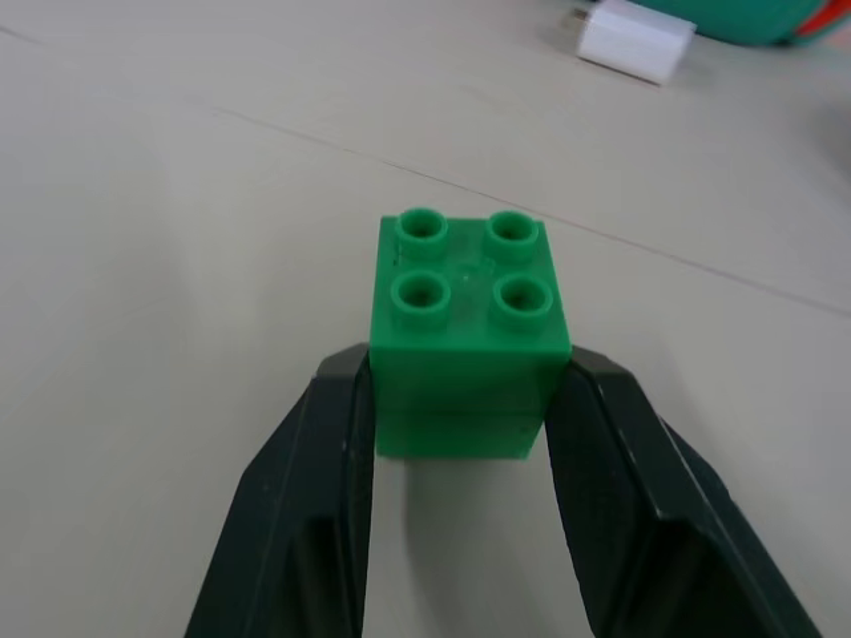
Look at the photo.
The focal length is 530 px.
Taking its longest dimension, the green cube measures about 4.4 cm.
The true width of the green cube is 3.1 cm.
